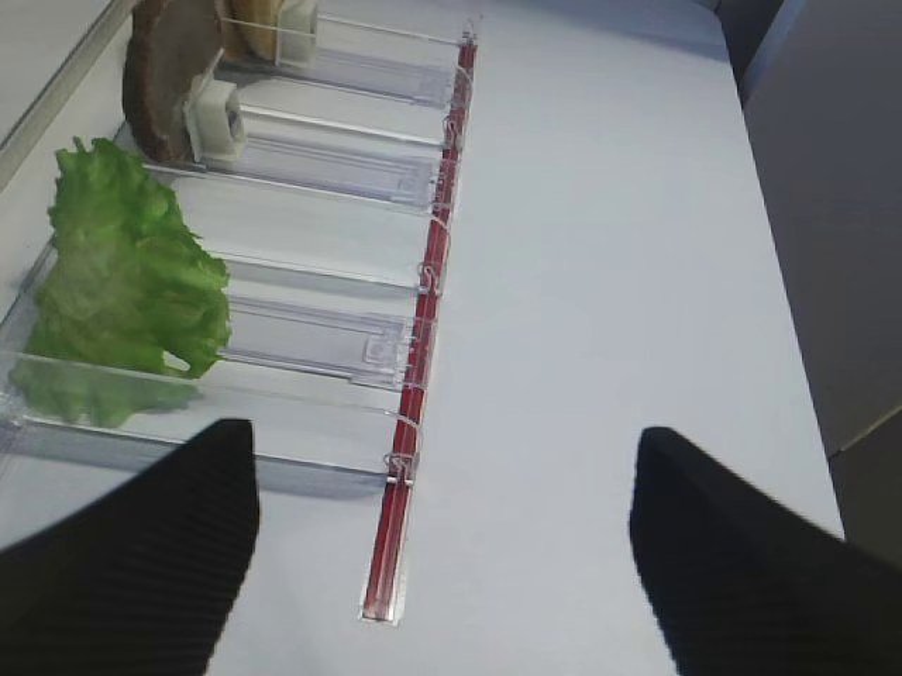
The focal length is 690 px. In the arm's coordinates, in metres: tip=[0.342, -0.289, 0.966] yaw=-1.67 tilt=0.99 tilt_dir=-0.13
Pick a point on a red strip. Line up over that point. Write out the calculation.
Red strip: at (396, 500)
Spot straight below the gripper: (427, 642)
Error right in the image: about -0.014 m
Error up in the image: about 0.055 m
Image right, in the arm's axes = (cos(yaw), sin(yaw)) = (cos(-1.67), sin(-1.67)) = (-0.099, -0.995)
Image up, in the arm's axes = (-sin(yaw), cos(yaw)) = (0.995, -0.099)
Move = error right * image right + error up * image up = -0.014 * (-0.099, -0.995) + 0.055 * (0.995, -0.099) = (0.056, 0.008) m
Target = tip + move = (0.342, -0.289) + (0.056, 0.008) = (0.398, -0.281) m
Distance to move = sqrt(0.056^2 + 0.008^2) = 0.057 m
Already lined up (within 0.02 m)? 0.057 >= 0.02, so no
